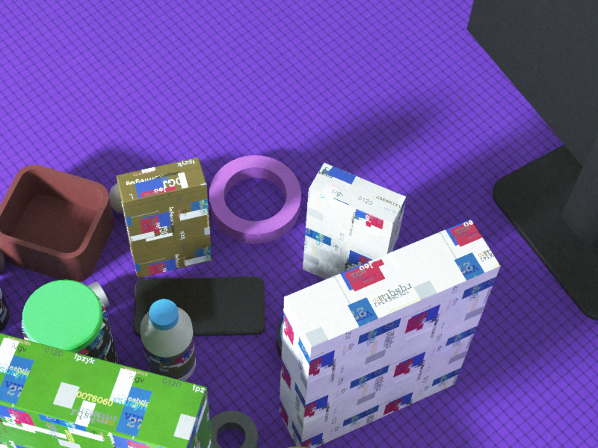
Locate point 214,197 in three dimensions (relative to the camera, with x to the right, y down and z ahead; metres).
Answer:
(-0.102, -0.032, 1.425)

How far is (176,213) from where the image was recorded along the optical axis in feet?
4.239

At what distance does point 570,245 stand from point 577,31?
0.275 meters

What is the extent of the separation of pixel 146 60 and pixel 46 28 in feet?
0.472

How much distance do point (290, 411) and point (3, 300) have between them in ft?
1.154

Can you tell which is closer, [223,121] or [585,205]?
[585,205]

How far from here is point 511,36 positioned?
1407 millimetres

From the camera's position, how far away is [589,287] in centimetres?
139.7

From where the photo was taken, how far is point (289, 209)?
1.421 meters

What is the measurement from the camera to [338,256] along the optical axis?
1340mm

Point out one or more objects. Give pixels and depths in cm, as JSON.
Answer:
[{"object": "phone", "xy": [208, 303], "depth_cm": 137.3}, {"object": "box", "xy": [167, 216], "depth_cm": 129.2}]

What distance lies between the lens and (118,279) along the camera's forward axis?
1.394 metres

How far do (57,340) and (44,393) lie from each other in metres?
0.166

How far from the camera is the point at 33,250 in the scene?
134.4 cm

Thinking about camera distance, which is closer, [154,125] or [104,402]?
[104,402]

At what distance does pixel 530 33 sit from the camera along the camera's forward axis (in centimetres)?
136.8

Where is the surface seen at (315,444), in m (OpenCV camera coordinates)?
(0.018, 0.241, 1.291)
